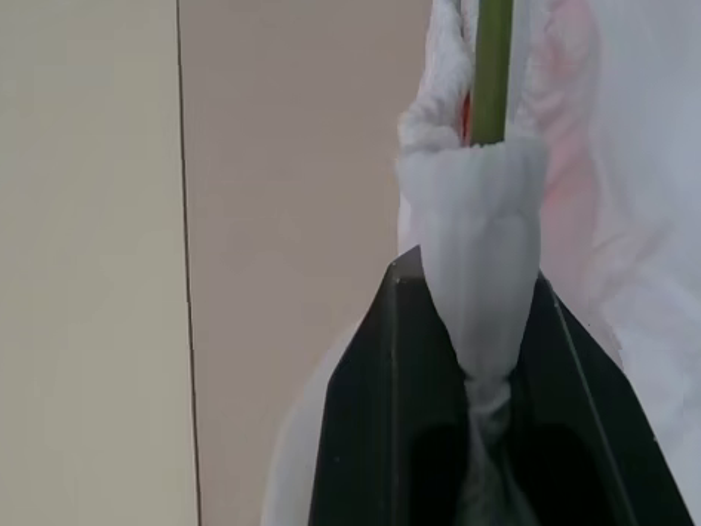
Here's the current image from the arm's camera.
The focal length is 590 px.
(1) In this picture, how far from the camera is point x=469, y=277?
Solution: 6.1 cm
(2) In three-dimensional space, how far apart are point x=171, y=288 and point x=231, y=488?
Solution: 9.4 cm
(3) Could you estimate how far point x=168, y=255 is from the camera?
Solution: 28.4 cm
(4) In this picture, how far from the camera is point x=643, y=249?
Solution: 18.1 cm
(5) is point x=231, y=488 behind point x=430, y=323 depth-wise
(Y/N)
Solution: Y
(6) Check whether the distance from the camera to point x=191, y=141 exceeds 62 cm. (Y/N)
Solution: N
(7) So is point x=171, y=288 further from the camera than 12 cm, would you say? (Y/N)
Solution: Y
